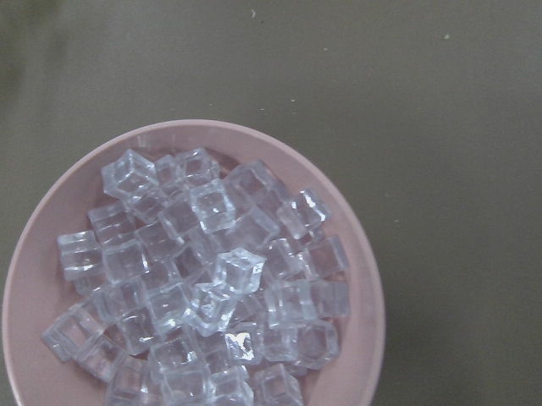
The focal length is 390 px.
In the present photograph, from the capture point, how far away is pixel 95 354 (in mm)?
233

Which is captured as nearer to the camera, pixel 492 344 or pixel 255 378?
pixel 255 378

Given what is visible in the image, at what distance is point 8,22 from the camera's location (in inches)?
14.31

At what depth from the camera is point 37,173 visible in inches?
13.13

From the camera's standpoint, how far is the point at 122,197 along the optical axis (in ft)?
0.773

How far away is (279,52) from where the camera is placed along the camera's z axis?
1.046ft

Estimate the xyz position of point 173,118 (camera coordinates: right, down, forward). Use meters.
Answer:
(-0.081, -0.071, 0.323)

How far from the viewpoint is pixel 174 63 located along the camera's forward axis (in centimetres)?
33.1

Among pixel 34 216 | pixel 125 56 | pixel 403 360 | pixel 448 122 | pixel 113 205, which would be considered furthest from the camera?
pixel 125 56

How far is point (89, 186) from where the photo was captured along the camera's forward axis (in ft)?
0.759

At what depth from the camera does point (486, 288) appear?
0.880 ft

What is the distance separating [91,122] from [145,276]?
16.4cm

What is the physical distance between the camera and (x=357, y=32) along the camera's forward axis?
31.2 cm

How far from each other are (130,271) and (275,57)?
0.200 meters

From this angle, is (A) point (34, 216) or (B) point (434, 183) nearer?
(A) point (34, 216)

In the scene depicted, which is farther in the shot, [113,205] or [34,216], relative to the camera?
[113,205]

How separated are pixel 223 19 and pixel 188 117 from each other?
0.090 meters

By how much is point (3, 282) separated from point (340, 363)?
280mm

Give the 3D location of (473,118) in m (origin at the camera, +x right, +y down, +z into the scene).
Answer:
(0.148, -0.063, 0.288)

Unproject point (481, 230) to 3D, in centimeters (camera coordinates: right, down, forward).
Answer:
(14.7, 1.8, 27.5)

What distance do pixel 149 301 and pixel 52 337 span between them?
57mm

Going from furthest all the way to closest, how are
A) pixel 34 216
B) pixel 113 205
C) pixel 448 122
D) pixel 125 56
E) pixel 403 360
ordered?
1. pixel 125 56
2. pixel 448 122
3. pixel 403 360
4. pixel 113 205
5. pixel 34 216

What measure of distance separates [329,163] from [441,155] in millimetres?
81
